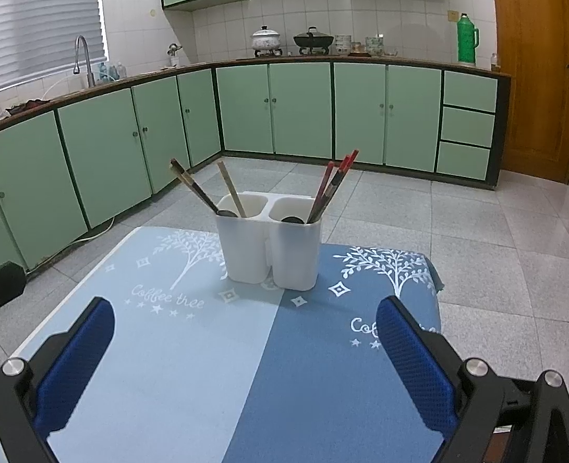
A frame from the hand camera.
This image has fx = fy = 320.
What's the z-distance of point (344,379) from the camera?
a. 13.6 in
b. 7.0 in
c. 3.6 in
a
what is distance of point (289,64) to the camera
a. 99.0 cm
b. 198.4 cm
b
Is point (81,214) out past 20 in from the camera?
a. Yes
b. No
a
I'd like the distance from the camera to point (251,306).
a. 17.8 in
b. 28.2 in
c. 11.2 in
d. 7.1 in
a
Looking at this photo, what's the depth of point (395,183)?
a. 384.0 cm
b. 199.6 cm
b
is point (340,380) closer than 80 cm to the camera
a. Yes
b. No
a
